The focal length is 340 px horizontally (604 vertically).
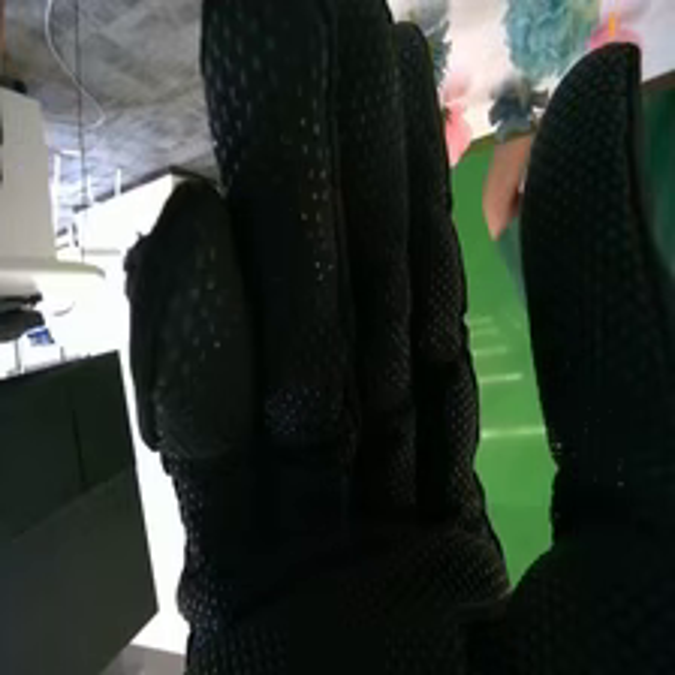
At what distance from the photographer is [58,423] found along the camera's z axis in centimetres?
65.6

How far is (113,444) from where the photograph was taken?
74.6cm

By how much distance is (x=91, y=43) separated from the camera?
63.02 inches

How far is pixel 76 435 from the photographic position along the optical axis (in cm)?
68.4

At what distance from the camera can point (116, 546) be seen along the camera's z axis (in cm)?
75.3

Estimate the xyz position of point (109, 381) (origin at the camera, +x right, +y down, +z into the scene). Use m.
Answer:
(-0.506, 0.056, 0.740)

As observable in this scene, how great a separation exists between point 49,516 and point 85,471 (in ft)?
0.231

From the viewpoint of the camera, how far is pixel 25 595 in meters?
0.616

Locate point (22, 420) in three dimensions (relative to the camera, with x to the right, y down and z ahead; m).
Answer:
(-0.569, 0.085, 0.604)

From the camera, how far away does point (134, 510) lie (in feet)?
2.593

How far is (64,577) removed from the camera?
66.9cm

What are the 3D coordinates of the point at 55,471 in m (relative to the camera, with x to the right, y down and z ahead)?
(-0.552, 0.148, 0.653)

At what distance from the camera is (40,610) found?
636 millimetres
